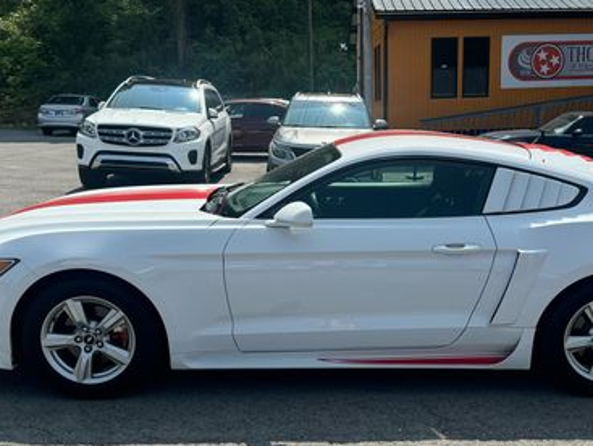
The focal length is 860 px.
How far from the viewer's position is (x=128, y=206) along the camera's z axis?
529cm

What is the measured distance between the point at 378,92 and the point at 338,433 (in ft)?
69.5

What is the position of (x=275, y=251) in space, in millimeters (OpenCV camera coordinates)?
(-113, 156, 4696)

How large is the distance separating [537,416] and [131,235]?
95.5 inches

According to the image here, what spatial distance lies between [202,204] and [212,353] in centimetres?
99

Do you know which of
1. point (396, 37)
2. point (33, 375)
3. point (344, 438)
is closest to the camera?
point (344, 438)

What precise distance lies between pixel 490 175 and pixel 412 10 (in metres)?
18.1

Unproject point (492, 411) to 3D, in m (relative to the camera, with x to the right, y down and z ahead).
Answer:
(1.07, 1.03, 4.58)

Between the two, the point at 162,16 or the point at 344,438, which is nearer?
the point at 344,438

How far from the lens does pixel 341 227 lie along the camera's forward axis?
4747 mm

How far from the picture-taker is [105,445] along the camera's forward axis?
13.9 feet

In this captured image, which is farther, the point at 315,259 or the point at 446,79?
the point at 446,79

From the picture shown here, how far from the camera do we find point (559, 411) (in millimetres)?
4578

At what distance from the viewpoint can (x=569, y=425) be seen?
438 cm

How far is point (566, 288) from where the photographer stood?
15.3 feet

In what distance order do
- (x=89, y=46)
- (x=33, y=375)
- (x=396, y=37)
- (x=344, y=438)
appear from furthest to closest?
(x=89, y=46)
(x=396, y=37)
(x=33, y=375)
(x=344, y=438)

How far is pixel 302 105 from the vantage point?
14673 millimetres

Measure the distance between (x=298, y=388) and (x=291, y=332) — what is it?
17.9 inches

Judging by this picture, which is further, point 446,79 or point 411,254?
point 446,79

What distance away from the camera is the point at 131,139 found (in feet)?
41.5

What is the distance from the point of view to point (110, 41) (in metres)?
41.2

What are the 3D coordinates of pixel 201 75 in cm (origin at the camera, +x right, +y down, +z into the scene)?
(-424, -662, 3938)

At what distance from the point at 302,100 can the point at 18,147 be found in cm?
1280
